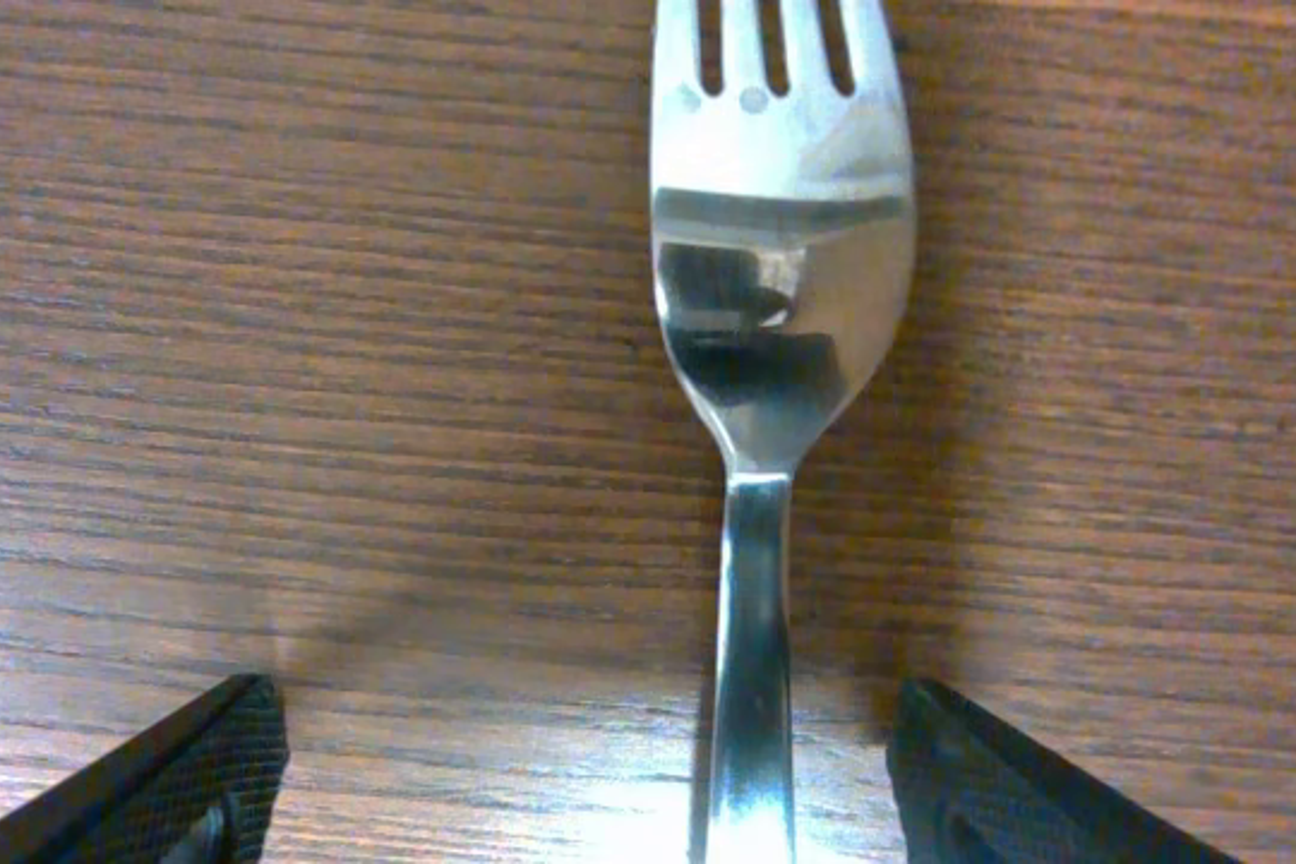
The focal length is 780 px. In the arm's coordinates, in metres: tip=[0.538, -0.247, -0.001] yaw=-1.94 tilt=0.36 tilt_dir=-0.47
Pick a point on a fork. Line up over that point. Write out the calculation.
Fork: at (781, 169)
Spot straight below the gripper: (575, 699)
Gap right in the picture ≈ 0.020 m
Gap up in the picture ≈ 0.061 m
Picture right, in the arm's axes = (cos(yaw), sin(yaw)) = (cos(-1.94), sin(-1.94)) = (-0.361, -0.933)
Picture up, in the arm's axes = (-sin(yaw), cos(yaw)) = (0.933, -0.361)
Move = gap right · picture right + gap up · picture up = 0.020 · (-0.361, -0.933) + 0.061 · (0.933, -0.361) = (0.050, -0.041) m
Target = tip + move = (0.538, -0.247) + (0.050, -0.041) = (0.588, -0.288) m
Distance to move = √(0.050² + (-0.041)²) = 0.065 m
Lined up before the move (within 0.02 m)? 0.065 ≥ 0.02, so no
